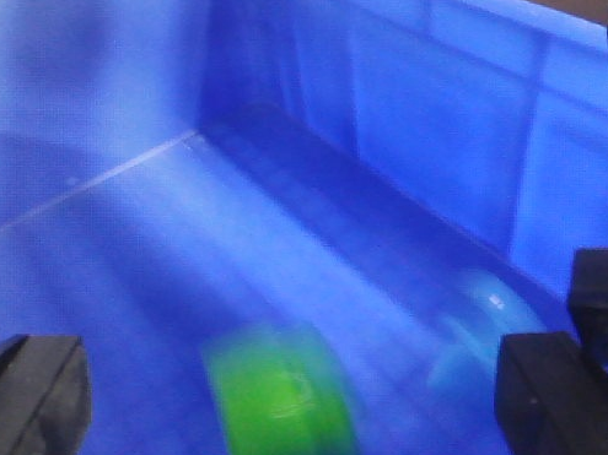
range to the blue bin near column 424, row 68:
330 mm
range to the point at column 601, row 216:
290 mm
range to the point at column 560, row 266:
328 mm
range to the point at column 389, row 112:
375 mm
